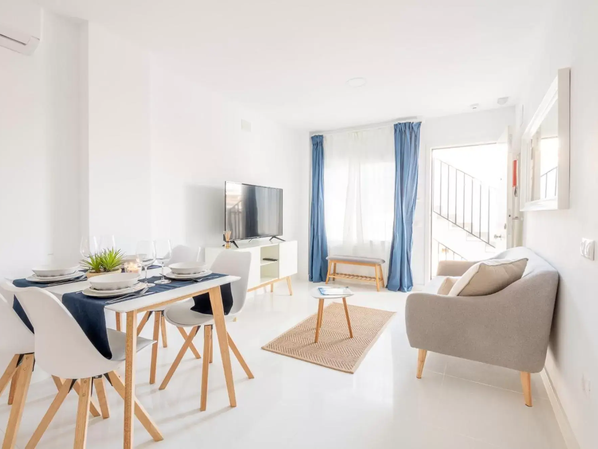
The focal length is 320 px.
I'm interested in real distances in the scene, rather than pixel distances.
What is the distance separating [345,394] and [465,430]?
0.68 meters

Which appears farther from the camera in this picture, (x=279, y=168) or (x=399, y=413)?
(x=279, y=168)

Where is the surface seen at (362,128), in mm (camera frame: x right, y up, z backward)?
(1027, 1544, -5135)

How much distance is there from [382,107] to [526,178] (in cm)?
207

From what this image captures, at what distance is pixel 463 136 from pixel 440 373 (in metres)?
3.48

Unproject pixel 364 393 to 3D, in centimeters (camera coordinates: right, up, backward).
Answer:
(42, -110, -207)

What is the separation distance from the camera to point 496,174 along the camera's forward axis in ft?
13.1

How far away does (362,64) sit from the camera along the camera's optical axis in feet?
10.0

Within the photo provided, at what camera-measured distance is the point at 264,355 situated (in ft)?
8.55

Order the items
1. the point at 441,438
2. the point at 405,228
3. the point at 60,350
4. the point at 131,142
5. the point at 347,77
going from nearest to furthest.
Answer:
the point at 60,350
the point at 441,438
the point at 131,142
the point at 347,77
the point at 405,228

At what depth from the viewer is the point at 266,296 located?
14.7 feet

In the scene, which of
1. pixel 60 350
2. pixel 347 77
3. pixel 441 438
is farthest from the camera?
pixel 347 77

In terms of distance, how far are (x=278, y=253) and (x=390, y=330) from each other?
1.78 m

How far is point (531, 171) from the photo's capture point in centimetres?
257

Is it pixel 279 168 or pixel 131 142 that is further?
pixel 279 168

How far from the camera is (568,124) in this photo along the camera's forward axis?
1.76m

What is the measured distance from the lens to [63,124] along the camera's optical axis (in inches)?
93.2

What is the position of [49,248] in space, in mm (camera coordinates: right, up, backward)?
(-1815, -174, -2292)

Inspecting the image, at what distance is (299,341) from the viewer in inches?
113

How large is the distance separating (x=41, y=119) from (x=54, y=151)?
224mm

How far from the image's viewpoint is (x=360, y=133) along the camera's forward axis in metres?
5.19

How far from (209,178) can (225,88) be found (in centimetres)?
105

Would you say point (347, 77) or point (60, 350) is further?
point (347, 77)
